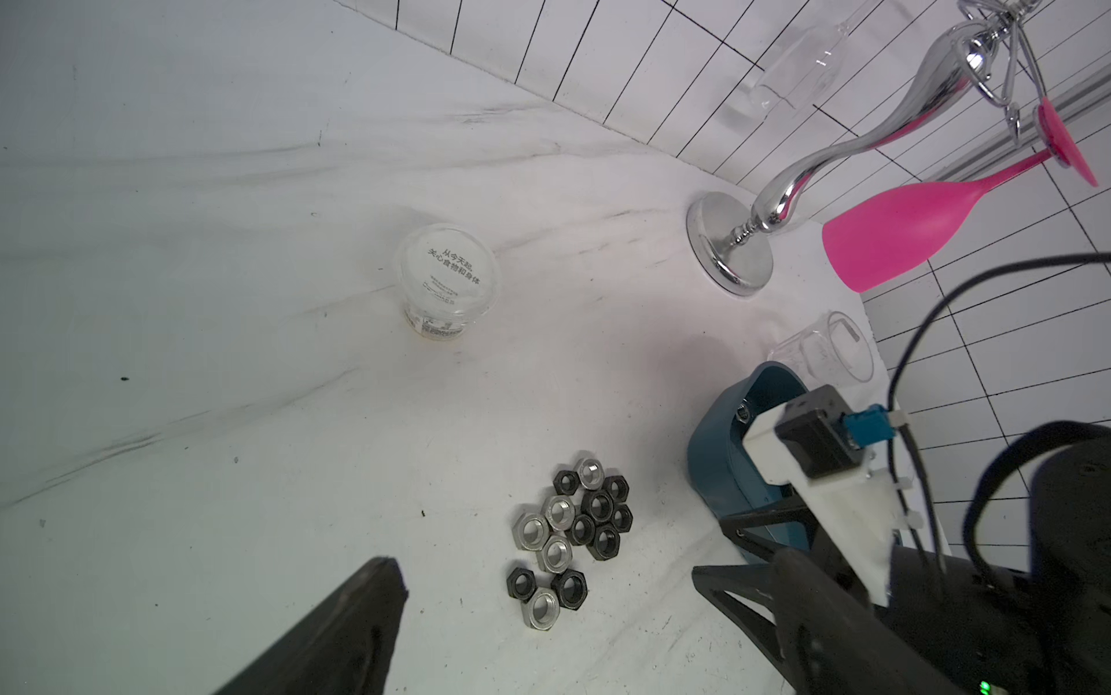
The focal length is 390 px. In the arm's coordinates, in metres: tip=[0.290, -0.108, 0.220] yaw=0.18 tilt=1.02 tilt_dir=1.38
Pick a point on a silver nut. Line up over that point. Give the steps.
Silver nut: pixel (530, 529)
Spot straight below the gripper: (417, 557)
Offset right in the image ≈ 0.076 m
Offset up in the image ≈ 0.018 m
Image right, in the arm's axes = (cos(yaw), sin(yaw)) = (cos(0.18), sin(0.18)) = (0.984, 0.179)
Image up, in the arm's axes = (-sin(yaw), cos(yaw)) = (-0.179, 0.984)
Move = offset right * image right + offset up * image up = 0.076 * (0.984, 0.179) + 0.018 * (-0.179, 0.984) = (0.072, 0.031) m
New position = tip + move = (0.290, -0.108) + (0.072, 0.031) = (0.362, -0.077) m
Length of the move = sqrt(0.072^2 + 0.031^2) = 0.078 m
Lined up to begin with (within 0.02 m)? 0.078 >= 0.02, so no
